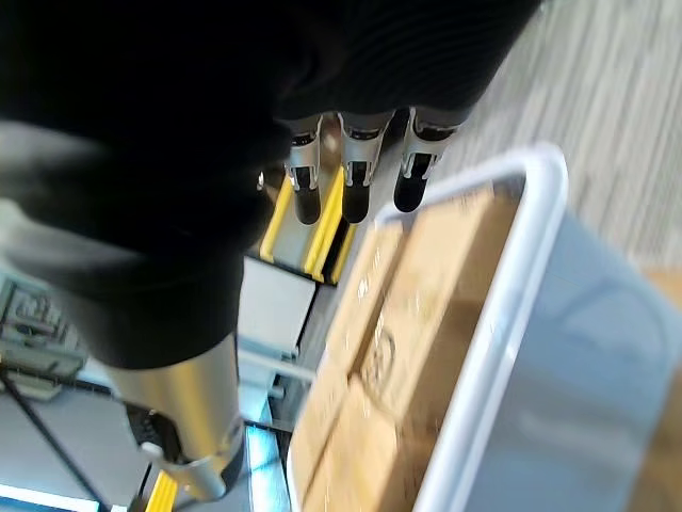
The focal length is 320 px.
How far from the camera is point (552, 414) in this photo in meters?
0.338

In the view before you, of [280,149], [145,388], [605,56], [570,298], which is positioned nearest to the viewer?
[280,149]

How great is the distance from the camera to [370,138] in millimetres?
133

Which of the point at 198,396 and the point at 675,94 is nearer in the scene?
the point at 198,396

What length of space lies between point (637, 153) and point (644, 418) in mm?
546

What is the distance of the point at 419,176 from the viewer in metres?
0.146

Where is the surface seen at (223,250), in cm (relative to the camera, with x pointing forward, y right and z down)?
(6.6, -2.2, -0.3)

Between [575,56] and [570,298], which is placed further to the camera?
[575,56]

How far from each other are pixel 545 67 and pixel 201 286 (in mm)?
1336

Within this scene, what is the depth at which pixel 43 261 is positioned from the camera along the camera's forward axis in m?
0.055

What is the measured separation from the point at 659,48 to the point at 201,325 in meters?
1.062

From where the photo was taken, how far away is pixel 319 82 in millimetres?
60

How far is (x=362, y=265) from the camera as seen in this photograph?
1.958ft

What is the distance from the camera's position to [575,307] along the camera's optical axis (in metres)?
0.339

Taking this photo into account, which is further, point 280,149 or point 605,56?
point 605,56

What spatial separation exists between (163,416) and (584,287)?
400 millimetres

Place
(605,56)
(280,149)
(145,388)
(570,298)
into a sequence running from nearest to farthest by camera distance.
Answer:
1. (280,149)
2. (145,388)
3. (570,298)
4. (605,56)

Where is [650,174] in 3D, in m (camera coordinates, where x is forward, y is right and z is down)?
(0.619, 0.614, -0.176)

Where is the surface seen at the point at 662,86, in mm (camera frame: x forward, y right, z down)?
(648, 675, -365)

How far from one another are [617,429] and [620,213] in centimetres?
47.1

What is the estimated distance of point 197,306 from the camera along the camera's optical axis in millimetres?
73

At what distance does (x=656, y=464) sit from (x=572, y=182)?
61.6 centimetres

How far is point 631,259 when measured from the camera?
604 mm
